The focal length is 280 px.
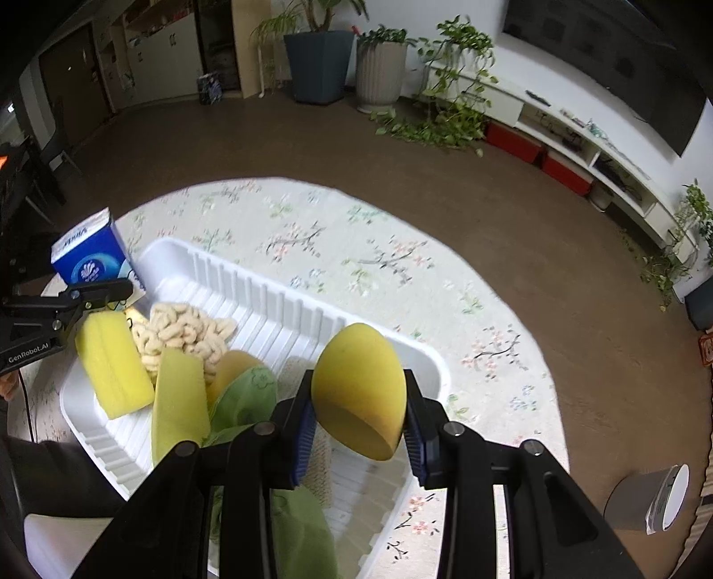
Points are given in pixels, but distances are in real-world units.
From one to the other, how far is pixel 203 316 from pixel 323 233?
0.399 ft

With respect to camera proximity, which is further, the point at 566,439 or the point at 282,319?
the point at 566,439

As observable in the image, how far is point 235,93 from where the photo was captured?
5.004 ft

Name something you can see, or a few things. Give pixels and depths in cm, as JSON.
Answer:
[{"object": "tray", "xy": [285, 312], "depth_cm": 18.1}, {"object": "yellow egg-shaped sponge", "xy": [359, 397], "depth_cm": 8.3}]

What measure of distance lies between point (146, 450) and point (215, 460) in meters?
0.142

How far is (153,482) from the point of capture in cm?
4.5

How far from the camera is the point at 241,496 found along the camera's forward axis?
4.7cm

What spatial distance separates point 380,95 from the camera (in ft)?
3.902

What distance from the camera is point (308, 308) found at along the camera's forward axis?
17.3 cm

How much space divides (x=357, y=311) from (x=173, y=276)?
166 mm

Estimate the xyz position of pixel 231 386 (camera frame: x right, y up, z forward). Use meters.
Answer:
(-0.063, -0.039, 0.123)

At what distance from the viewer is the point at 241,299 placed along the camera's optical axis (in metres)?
0.191

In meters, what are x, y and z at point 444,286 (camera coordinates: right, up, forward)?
(0.070, 0.019, 0.210)

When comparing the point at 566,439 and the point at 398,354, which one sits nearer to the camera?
the point at 398,354

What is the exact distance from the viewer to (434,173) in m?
1.045

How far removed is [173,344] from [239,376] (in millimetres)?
52

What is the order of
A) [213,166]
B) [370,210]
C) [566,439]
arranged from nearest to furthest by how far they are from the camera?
[370,210] → [566,439] → [213,166]

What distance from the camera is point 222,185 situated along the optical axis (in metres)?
0.260
